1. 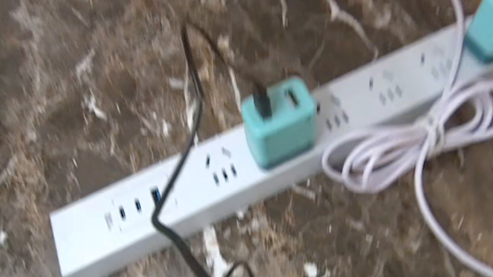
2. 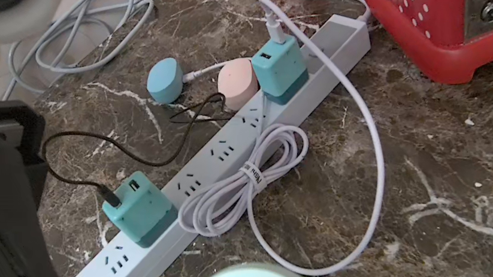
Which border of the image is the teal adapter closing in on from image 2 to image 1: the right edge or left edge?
right edge
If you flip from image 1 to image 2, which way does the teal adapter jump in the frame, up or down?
down
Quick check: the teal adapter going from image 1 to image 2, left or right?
left
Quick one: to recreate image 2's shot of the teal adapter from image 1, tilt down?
no
